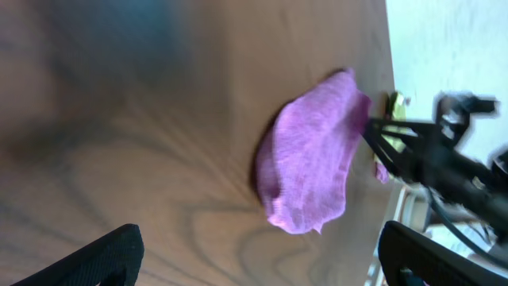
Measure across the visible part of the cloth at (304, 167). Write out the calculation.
Physical span ≈ 21.7 cm
Opposite edges: (288, 232), (327, 78)
Span in pixels = √((327 - 288)² + (232 - 78)²) = 159 px
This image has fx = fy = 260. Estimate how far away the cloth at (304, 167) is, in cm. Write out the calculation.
Depth = focal length × physical span / span in pixels = 260 × 21.7 / 159 = 35.5 cm
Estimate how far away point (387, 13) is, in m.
0.574
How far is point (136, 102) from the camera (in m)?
0.168
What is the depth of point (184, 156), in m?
0.206
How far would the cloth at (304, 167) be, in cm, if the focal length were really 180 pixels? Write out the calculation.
Depth = focal length × physical span / span in pixels = 180 × 21.7 / 159 = 24.6 cm
